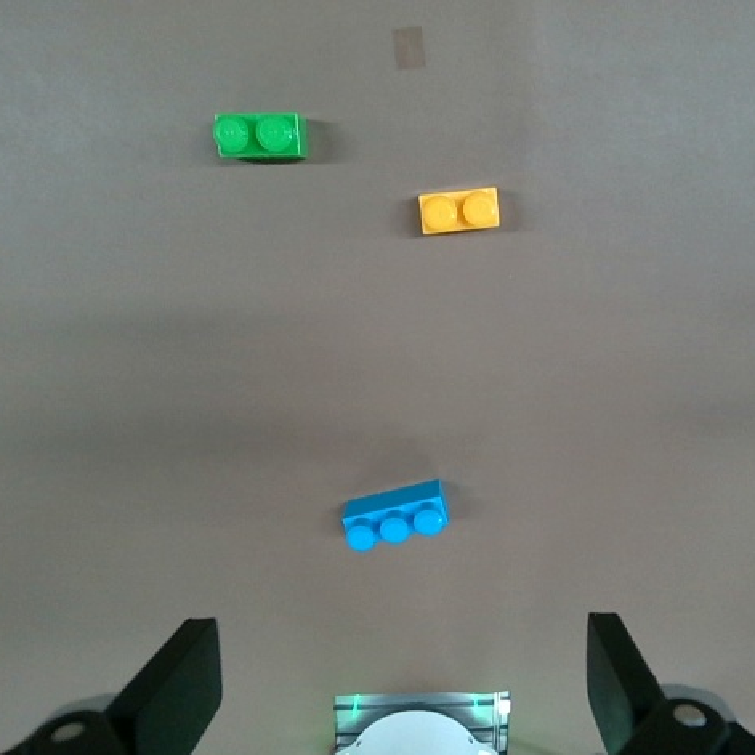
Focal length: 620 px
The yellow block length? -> 0.065 metres
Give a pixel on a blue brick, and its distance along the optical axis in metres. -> column 395, row 518, 0.570 metres
